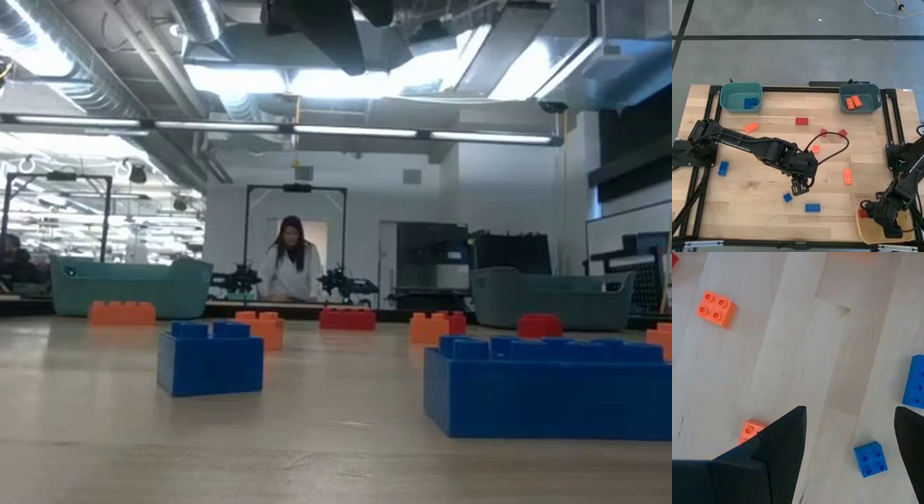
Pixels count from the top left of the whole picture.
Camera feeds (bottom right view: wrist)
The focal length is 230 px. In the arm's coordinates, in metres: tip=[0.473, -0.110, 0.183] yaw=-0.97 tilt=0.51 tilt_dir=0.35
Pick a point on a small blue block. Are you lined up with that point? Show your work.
Small blue block: at (871, 459)
Going straight down, the gripper lands at: (817, 415)
Offset right in the image ≈ 0.064 m
Offset up in the image ≈ -0.052 m
Image right, in the arm's axes = (cos(yaw), sin(yaw)) = (cos(-0.97), sin(-0.97)) = (0.565, -0.825)
Image up, in the arm's axes = (-sin(yaw), cos(yaw)) = (0.825, 0.565)
Move = offset right * image right + offset up * image up = 0.064 * (0.565, -0.825) + (-0.052) * (0.825, 0.565) = (-0.007, -0.082) m
New position = tip + move = (0.473, -0.110) + (-0.007, -0.082) = (0.466, -0.192) m
Length of the move = sqrt((-0.007)^2 + (-0.082)^2) = 0.082 m
Lined up (within 0.02 m)? 0.082 >= 0.02, so no
